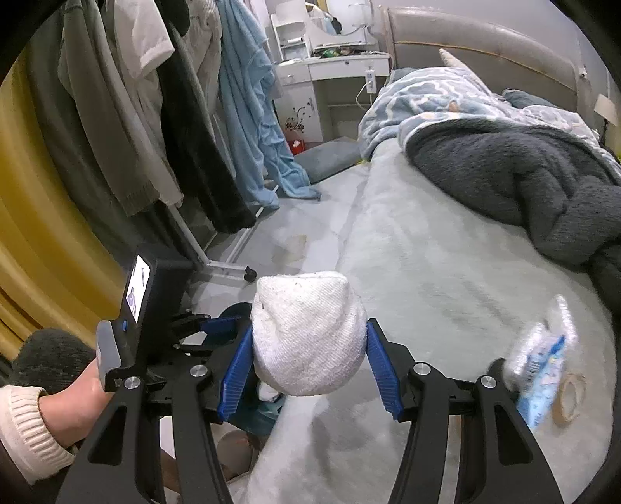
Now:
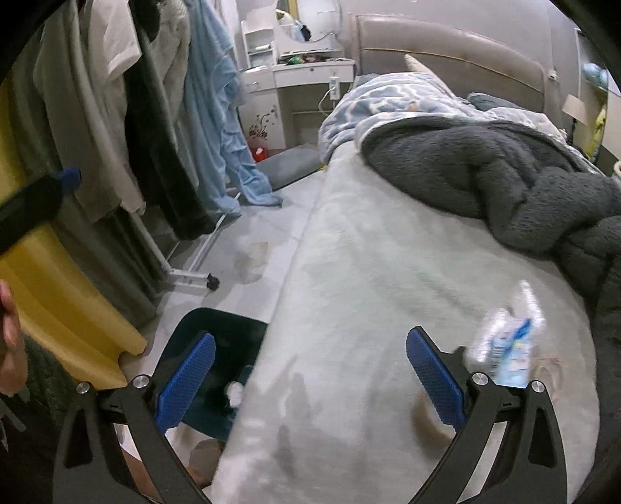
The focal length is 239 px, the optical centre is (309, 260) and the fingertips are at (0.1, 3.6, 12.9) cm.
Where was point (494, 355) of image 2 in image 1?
[530, 369]
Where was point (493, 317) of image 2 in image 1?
[530, 330]
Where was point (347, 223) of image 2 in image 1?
[394, 227]
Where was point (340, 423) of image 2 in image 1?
[383, 425]
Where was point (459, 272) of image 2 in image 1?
[501, 282]
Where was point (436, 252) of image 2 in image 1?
[480, 260]
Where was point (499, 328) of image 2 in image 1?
[535, 343]
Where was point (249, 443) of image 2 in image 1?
[292, 442]
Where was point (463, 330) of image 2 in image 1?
[501, 341]
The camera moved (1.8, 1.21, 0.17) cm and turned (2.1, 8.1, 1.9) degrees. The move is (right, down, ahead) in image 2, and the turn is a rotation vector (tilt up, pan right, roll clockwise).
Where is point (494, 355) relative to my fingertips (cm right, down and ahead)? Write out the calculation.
Same point in image 1: (530, 369)
Lens distortion: too large to triangulate
Depth ~ 11.6 cm
Right of the camera ~ 12.5 cm
Down from the camera ~ 6.4 cm
From the fingertips = (right, down, depth) - fingertips = (12.5, 6.4, 11.6) - (0.1, 3.6, 12.9) = (12.4, 2.8, -1.3) cm
If I closed now, would that point be between the fingertips? no
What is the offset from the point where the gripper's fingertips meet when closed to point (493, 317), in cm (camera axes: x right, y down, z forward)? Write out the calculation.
Same point in image 1: (530, 330)
Lens distortion: too large to triangulate
Depth ~ 16.2 cm
Right of the camera ~ 16.4 cm
Down from the camera ~ 5.1 cm
From the fingertips = (right, down, depth) - fingertips = (16.4, 5.1, 16.2) - (0.1, 3.6, 12.9) = (16.3, 1.5, 3.3) cm
If I closed now, would that point be between the fingertips? no
